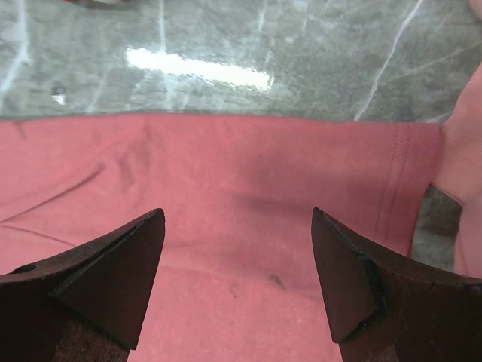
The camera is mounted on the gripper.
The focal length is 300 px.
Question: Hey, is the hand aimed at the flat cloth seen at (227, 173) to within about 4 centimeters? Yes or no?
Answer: Yes

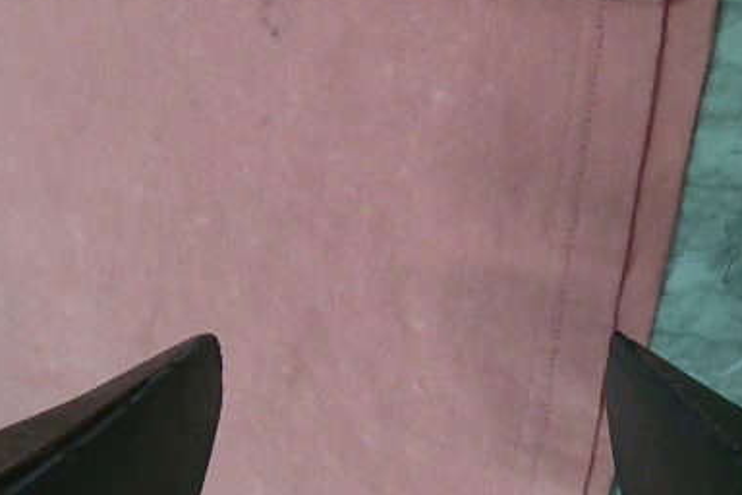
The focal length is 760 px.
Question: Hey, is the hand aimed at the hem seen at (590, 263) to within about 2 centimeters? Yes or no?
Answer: No

